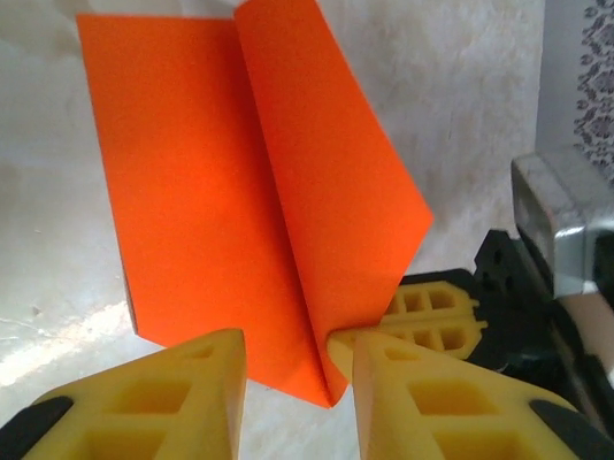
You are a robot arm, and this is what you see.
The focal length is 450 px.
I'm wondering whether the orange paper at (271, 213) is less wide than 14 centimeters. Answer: Yes
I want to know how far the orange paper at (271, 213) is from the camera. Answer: Depth: 18.4 centimeters.
